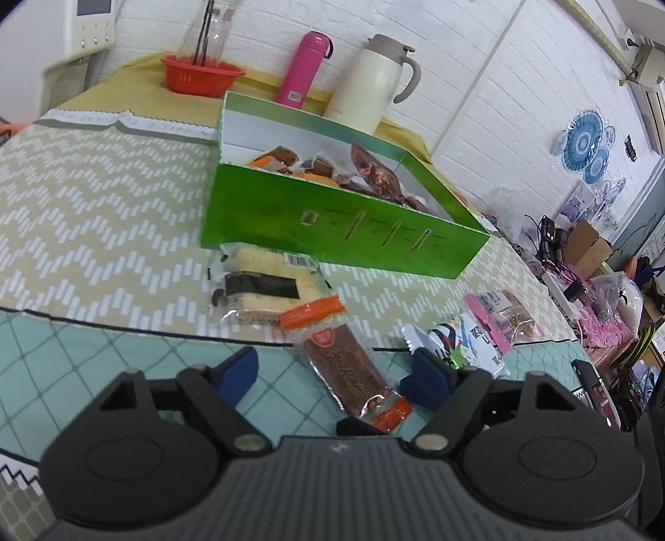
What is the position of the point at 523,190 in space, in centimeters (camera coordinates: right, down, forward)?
(73.3, -34.6, 106.6)

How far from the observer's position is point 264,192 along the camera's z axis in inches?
7.51

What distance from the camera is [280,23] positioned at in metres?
0.514

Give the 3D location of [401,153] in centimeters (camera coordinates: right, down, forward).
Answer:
(8.8, -18.3, 43.1)

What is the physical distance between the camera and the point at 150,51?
458mm

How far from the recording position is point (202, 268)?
0.193 metres

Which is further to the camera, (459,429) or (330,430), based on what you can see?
(330,430)

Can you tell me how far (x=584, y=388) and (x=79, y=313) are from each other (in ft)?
1.745

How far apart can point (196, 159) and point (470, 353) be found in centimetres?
32.3

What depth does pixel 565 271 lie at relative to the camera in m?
1.064

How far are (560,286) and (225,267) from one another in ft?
3.240

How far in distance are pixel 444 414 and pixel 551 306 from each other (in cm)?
52.1

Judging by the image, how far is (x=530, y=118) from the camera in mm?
830

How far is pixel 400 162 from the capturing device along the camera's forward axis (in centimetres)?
44.1

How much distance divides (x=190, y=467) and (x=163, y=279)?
15.3 centimetres

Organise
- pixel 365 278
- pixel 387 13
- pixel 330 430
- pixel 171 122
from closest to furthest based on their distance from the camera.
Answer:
pixel 330 430 → pixel 365 278 → pixel 171 122 → pixel 387 13

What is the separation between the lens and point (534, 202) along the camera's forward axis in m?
1.129

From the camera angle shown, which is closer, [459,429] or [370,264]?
[459,429]

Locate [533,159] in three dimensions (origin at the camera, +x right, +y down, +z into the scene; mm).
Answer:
(730, -449, 962)

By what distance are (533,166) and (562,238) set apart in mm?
352

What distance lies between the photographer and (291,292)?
0.647 feet

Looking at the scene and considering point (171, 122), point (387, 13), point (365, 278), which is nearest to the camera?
point (365, 278)

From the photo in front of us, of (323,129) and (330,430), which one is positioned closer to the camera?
(330,430)
